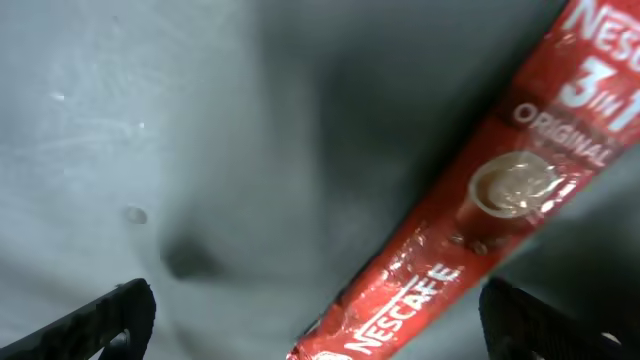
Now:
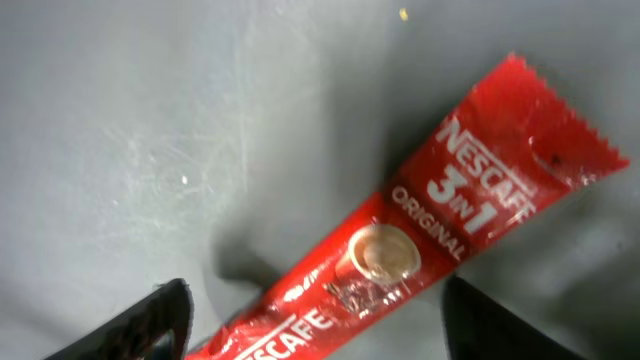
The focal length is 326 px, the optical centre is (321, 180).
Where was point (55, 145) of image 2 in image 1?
out of view
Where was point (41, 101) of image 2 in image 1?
out of view
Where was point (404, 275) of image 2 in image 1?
moved
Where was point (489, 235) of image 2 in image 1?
moved
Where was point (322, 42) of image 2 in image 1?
out of view
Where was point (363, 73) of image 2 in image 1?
out of view
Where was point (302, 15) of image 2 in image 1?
out of view
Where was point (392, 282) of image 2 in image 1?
moved
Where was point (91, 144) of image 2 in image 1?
out of view
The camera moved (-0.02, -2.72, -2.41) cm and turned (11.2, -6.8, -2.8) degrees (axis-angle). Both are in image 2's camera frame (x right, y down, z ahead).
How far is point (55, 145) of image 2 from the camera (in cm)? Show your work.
Same point in image 1: out of view, so can't triangulate
Depth ≈ 9.5 cm
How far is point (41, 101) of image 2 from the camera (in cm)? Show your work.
Same point in image 1: out of view, so can't triangulate
Depth ≈ 9.0 cm
